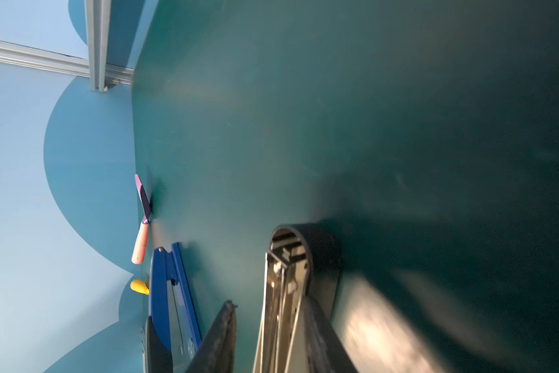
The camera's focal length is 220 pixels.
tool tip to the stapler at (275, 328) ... 0.019 metres
